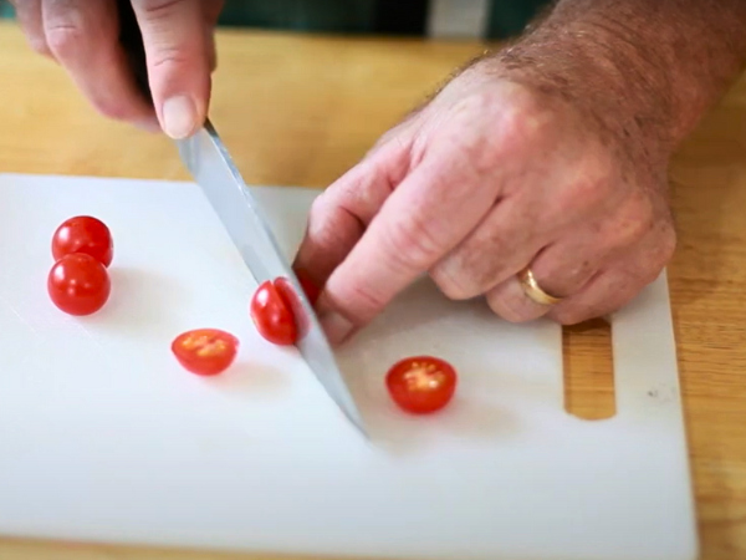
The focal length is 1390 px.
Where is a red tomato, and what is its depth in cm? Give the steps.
Location: (422, 383)
Edge pixels: (386, 383), (455, 383)
Size in the image = 455 - 386 = 69 px
Real size: about 2.7 cm
Distance from the camera = focal length * real size / size in the image = 1390 * 2.7 / 69 = 54.4 cm
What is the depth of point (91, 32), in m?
0.60
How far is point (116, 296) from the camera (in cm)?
59.5
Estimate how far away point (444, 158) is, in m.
0.52
